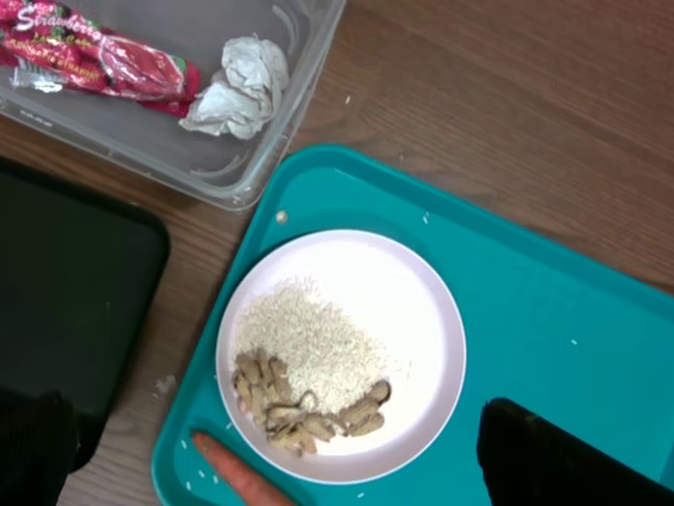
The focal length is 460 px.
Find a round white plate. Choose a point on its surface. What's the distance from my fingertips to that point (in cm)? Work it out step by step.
Where the fingertips would meet: pixel (275, 416), depth ≈ 9.5 cm
Round white plate: pixel (369, 274), depth ≈ 35.1 cm
Ahead = object depth − fingertip depth = 35.1 − 9.5 = 25.6 cm
Right of the fingertips ≈ 7.0 cm
Down from the fingertips ≈ -1.8 cm
Distance = √(ahead² + right² + down²) = √(25.6² + 7.0² + (-1.8)²) = 26.6 cm
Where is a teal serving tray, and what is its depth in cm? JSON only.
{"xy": [591, 346], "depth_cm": 37.3}
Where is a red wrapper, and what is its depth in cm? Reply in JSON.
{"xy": [63, 51], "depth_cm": 30.5}
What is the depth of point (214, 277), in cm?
34.8
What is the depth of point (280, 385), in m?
0.328
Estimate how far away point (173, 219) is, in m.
0.346
